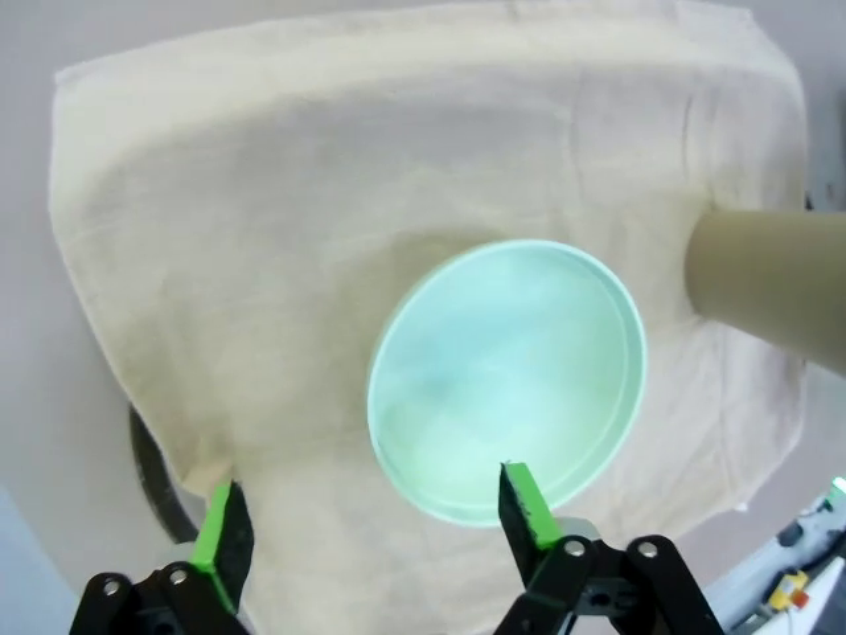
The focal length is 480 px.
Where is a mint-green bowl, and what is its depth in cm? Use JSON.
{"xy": [509, 384], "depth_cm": 21.7}
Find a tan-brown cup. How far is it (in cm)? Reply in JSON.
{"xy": [767, 283], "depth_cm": 18.0}
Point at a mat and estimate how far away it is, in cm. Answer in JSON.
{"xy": [266, 199], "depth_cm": 18.1}
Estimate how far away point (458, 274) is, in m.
0.19
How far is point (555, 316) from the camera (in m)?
0.20
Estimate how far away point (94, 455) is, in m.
0.20
